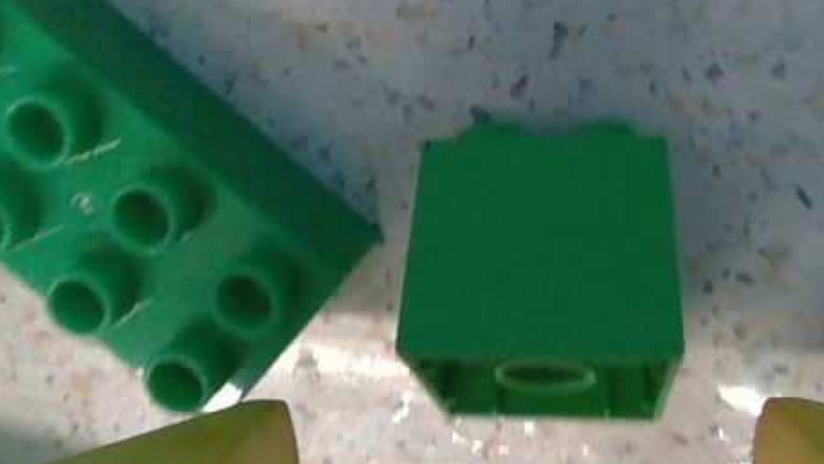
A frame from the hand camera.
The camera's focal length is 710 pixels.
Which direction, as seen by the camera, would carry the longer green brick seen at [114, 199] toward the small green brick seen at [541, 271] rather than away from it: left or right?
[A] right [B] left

A

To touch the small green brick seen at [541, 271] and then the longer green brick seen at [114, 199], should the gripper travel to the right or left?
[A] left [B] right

A

